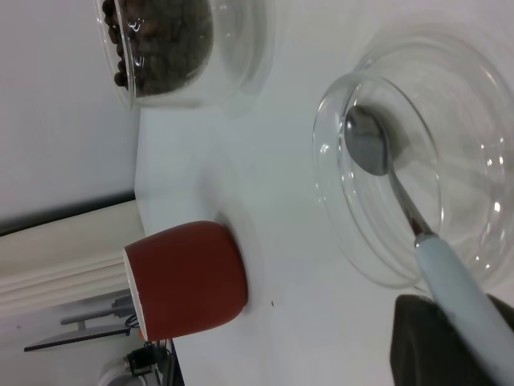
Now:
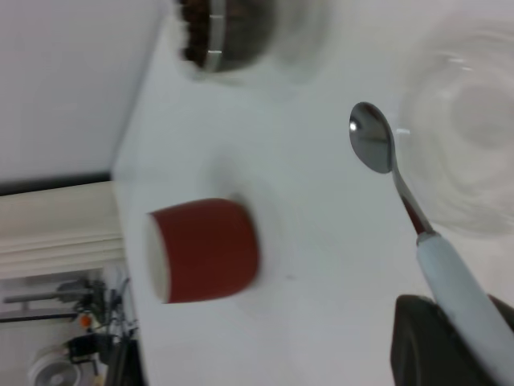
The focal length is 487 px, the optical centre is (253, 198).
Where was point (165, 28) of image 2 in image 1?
hidden
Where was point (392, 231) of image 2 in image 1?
[352, 256]
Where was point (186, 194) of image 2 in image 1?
[186, 213]
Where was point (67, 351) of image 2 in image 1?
[127, 364]
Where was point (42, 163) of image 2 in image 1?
[65, 190]
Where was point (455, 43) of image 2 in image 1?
[375, 35]
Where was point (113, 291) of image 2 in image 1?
hidden
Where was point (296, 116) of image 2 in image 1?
[254, 129]
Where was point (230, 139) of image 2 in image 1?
[208, 156]
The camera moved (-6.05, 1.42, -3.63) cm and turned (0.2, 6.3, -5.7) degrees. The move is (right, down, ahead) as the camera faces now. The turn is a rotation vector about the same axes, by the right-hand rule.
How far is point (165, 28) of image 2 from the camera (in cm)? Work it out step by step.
Match in image 1: hidden, so can't triangulate
Depth ~ 58.8 cm
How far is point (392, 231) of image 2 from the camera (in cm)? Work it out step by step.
Match in image 1: (352, 256)
Lens distortion: small
With the camera's turn undone = (352, 256) rotated by (-0.2, -6.3, 5.7) degrees = (291, 264)
Shift in x = 291 - 392 = -101 px
Pixels from centre = 291 - 253 = 38 px
Depth = (focal length * move right - pixels from centre * move ahead) / shift = (487 * (-6.05) - 38 * (-3.63)) / (-101) = (-2946.35 - (-137.94)) / (-101) = -2808.41 / (-101) = 27.8 cm
